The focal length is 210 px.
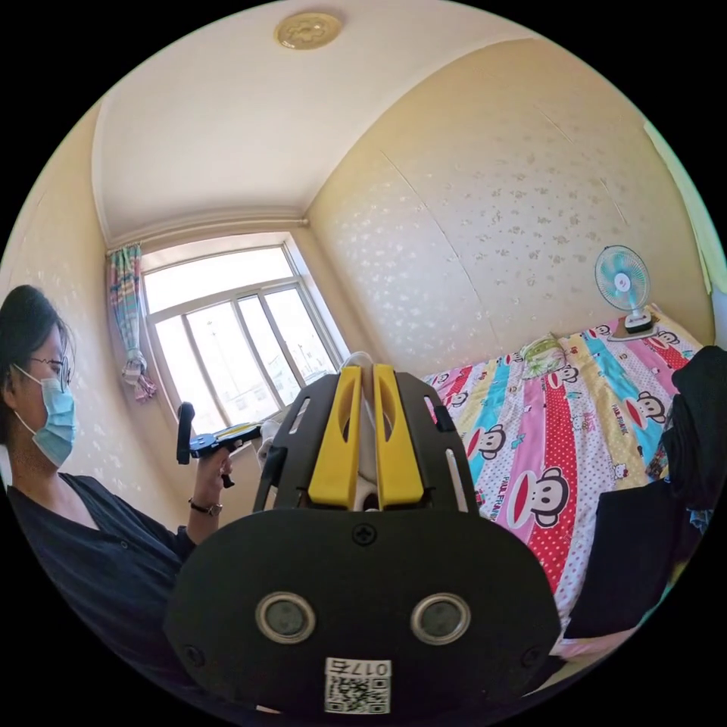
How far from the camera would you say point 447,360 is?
210.8cm

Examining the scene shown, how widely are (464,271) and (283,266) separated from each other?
2284mm

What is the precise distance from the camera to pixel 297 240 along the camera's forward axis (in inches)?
98.83

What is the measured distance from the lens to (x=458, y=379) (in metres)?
1.757

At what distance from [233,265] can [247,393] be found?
1.646 metres

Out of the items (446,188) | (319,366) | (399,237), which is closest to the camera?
(446,188)

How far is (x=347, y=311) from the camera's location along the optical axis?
267.0 cm

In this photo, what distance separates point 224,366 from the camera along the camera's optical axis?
1938 mm

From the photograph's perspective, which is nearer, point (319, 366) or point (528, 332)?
point (528, 332)

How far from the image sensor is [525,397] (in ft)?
3.244

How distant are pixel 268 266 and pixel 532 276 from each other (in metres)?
2.957

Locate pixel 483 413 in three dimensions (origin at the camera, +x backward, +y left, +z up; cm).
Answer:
(-108.2, -69.8, -24.4)

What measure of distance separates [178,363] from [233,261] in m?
1.470

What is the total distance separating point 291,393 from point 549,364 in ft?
7.712

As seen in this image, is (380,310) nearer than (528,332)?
No

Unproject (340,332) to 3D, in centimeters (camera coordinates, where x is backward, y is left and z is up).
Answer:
(-257.1, 24.8, 47.2)

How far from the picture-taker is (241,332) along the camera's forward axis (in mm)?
2122

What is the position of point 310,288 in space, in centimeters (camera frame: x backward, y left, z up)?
(-264.1, 66.6, 107.4)

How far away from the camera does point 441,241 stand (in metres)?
1.658

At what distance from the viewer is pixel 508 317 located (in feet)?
5.035

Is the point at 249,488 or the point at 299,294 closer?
the point at 249,488

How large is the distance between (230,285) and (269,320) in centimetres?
67.9

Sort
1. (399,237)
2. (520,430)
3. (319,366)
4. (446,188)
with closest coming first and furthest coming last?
1. (520,430)
2. (446,188)
3. (399,237)
4. (319,366)
